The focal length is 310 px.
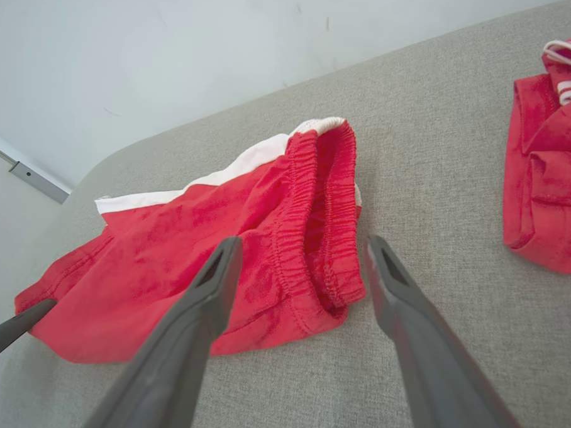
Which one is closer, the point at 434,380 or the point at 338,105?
the point at 434,380

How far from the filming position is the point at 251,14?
1.593 feet

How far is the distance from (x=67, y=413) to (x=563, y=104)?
1.305 ft

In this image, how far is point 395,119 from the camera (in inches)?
9.26

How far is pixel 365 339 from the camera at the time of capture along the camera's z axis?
158 mm

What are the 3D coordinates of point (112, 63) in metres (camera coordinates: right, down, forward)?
(-0.342, -0.298, 0.633)

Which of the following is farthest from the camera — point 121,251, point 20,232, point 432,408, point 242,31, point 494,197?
point 20,232

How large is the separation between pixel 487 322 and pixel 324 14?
1.550 feet

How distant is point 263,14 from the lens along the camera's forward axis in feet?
1.576

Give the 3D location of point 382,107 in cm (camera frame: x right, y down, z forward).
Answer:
(8.0, -8.8, 25.3)

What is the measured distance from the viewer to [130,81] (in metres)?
0.660

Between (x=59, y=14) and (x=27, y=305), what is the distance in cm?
55.3

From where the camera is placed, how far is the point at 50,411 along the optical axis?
27.0 centimetres

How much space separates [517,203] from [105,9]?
0.678 meters

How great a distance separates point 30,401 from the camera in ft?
0.965

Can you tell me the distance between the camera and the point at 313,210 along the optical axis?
0.171m

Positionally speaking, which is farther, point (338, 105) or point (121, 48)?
point (121, 48)

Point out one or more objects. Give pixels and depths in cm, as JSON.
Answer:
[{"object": "gathered elastic waistband", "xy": [319, 219], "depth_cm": 16.9}]
